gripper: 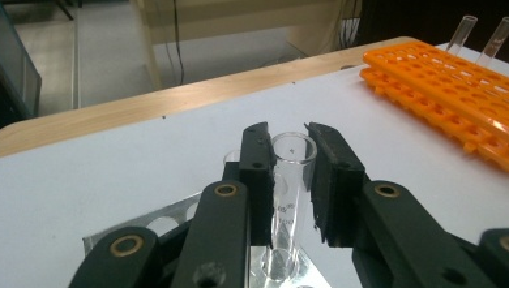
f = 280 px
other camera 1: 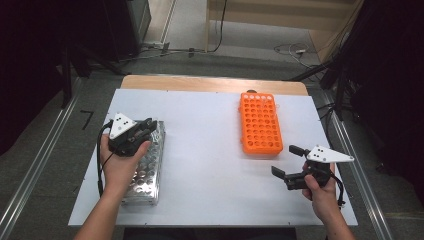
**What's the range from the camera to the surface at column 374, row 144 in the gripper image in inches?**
13.0 inches

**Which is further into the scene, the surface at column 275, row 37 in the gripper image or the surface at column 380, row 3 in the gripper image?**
the surface at column 275, row 37 in the gripper image

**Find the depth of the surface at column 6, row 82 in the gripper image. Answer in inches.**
44.2 inches

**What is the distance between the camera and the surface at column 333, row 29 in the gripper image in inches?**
70.4 inches

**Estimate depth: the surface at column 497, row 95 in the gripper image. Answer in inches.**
12.7 inches

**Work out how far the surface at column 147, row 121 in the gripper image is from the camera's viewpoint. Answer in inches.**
13.9 inches

